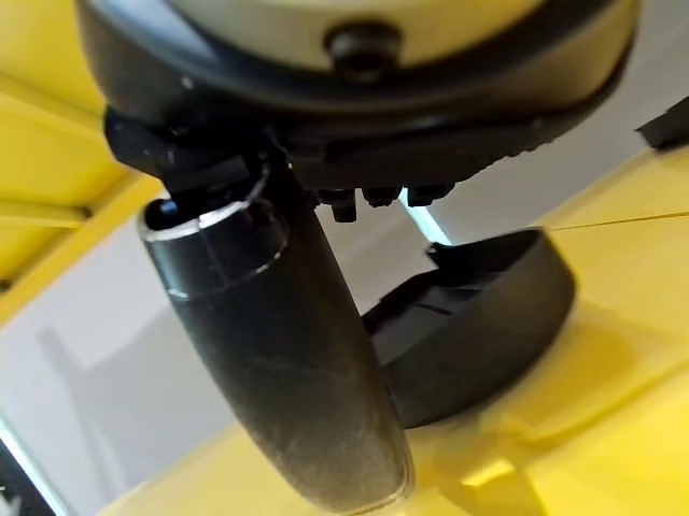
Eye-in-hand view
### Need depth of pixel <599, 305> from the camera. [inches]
About 6.3 in.

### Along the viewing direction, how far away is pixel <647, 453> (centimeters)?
Depth: 8.3 cm.

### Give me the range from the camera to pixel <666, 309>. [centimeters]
Roughly 12.8 cm.

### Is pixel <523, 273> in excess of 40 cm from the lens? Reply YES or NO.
NO

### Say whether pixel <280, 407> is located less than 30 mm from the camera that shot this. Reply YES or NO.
NO

